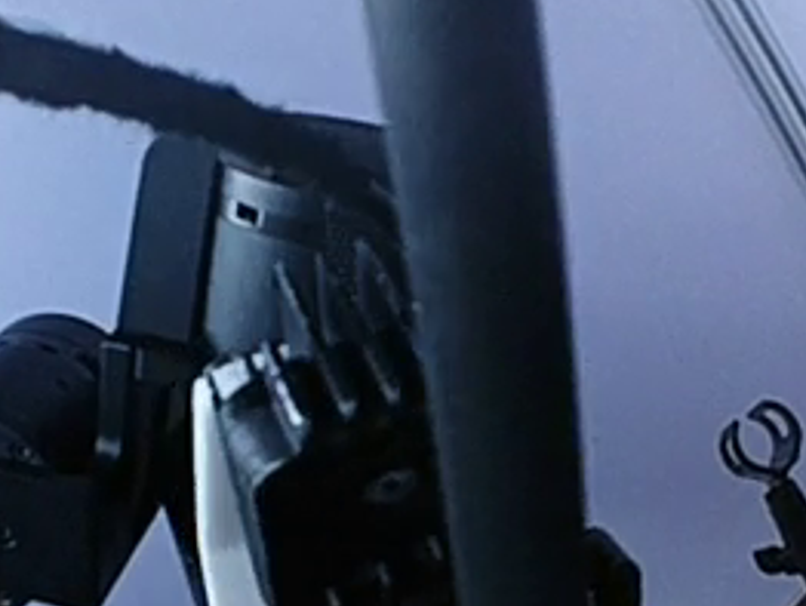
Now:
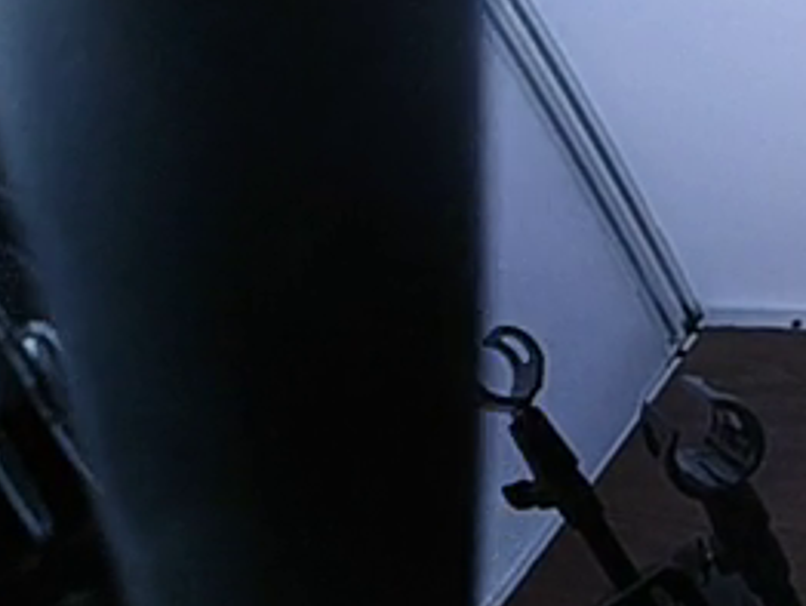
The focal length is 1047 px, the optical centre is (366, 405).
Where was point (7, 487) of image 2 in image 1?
moved
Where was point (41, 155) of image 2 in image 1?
moved
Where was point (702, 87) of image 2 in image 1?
out of view
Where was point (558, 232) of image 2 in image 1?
out of view
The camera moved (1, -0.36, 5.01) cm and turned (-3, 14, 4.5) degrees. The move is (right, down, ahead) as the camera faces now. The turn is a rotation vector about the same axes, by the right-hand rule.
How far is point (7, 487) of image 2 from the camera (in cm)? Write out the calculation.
In image 1: it moved, so can't triangulate
Depth by eye ≈ 6.9 cm
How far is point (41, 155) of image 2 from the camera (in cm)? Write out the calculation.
In image 1: it moved, so can't triangulate
Depth by eye ≈ 3.4 cm
